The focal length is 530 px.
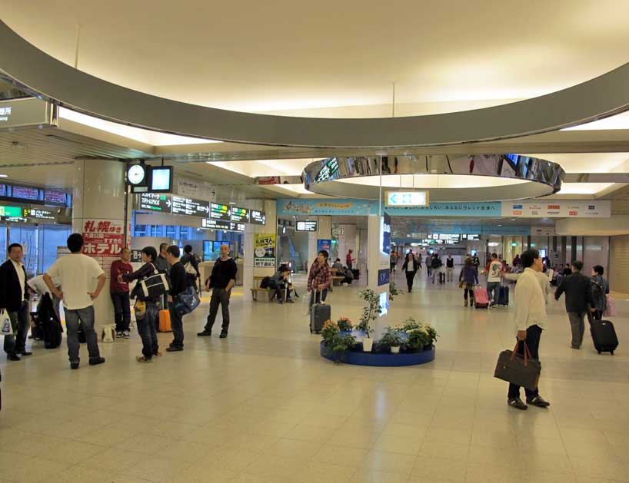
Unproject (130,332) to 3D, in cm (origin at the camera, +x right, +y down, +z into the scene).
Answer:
(-337, 167, 969)

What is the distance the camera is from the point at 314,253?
80.7ft

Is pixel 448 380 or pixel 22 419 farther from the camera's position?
pixel 448 380

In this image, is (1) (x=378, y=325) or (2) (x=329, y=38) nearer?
(2) (x=329, y=38)

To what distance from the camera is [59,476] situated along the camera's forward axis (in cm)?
364

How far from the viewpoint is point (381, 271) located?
25.2 ft

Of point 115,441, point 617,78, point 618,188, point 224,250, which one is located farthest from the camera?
point 618,188

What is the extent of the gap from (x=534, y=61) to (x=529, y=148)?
2.29 metres

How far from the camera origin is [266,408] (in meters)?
5.30

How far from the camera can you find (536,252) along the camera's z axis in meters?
5.65

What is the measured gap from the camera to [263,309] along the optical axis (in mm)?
13969

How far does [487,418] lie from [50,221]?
16.6m

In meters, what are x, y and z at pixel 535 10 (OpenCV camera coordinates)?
(2.05, -2.15, 4.91)

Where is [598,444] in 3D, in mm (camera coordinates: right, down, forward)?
(2391, 1709, 4457)

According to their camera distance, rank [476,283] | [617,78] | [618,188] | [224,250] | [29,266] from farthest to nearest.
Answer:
[29,266] → [476,283] → [618,188] → [224,250] → [617,78]

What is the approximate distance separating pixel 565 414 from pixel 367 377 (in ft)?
7.53

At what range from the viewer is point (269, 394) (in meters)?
5.84

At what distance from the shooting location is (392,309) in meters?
14.6

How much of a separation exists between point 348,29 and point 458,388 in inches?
166

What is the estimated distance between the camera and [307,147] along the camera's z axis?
762 cm

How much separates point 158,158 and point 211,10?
17.9 ft

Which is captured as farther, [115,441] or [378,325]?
[378,325]

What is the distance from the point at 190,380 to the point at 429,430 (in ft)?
9.80
